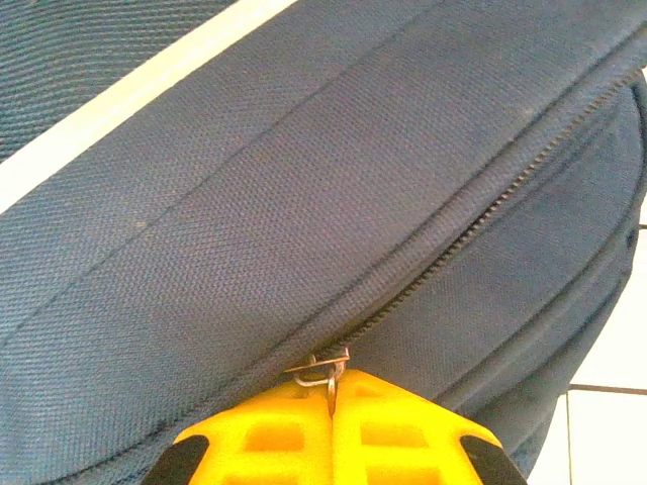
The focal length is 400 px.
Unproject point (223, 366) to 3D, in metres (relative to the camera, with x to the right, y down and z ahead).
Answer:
(-0.020, 0.024, 0.082)

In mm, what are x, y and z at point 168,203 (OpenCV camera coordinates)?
(-30, -8, 76)

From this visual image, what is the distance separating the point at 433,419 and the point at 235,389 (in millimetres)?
39

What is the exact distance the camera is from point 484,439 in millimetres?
62

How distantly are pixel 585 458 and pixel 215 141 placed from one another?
0.256 metres

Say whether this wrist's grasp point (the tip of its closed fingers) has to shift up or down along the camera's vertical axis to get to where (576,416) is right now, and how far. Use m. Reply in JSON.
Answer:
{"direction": "down", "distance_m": 0.061}

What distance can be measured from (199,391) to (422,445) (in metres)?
0.045

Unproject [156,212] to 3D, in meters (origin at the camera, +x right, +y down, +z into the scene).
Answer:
(-0.032, -0.007, 0.076)

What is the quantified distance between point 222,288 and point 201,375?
0.019 m

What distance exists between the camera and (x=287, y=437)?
0.069 m

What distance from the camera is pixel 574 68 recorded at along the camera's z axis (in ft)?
0.251

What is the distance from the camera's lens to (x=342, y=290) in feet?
0.262

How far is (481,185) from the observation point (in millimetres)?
77

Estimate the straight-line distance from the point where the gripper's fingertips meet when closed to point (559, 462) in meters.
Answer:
0.195

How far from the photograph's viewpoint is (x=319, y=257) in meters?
0.079

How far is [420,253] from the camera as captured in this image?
0.257 ft

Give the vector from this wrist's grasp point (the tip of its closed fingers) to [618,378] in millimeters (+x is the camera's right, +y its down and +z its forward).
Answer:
(169, 42, 136)

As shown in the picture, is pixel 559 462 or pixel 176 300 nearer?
pixel 176 300

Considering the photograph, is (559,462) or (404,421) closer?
(404,421)

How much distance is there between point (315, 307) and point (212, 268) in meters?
0.022

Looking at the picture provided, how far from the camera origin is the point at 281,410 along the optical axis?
7.2 centimetres

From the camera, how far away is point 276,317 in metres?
0.080

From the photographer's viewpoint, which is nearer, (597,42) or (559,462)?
(597,42)

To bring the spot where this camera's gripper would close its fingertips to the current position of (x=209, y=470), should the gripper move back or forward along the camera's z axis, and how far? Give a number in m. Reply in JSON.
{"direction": "back", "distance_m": 0.038}
